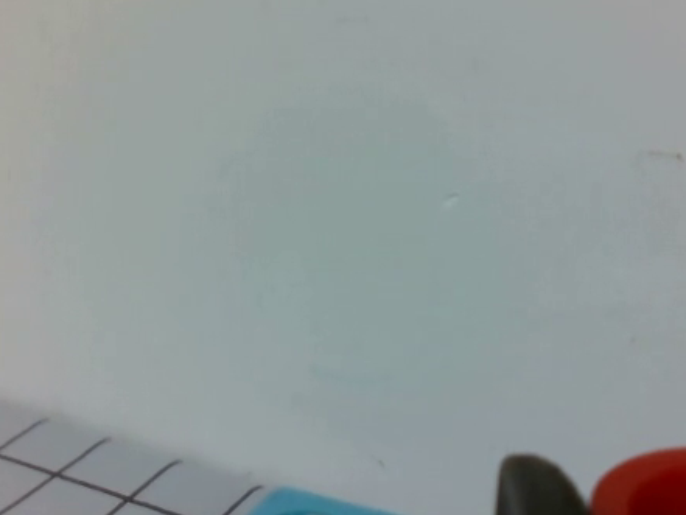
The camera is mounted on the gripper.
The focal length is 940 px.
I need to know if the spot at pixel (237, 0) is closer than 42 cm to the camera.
yes
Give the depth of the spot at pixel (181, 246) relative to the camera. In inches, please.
Looks like 14.6 in.
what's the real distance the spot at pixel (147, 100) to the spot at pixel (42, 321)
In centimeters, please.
14.5 cm or so.
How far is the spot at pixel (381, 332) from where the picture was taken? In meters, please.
About 0.324 m from the camera.
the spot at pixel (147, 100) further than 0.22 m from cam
yes
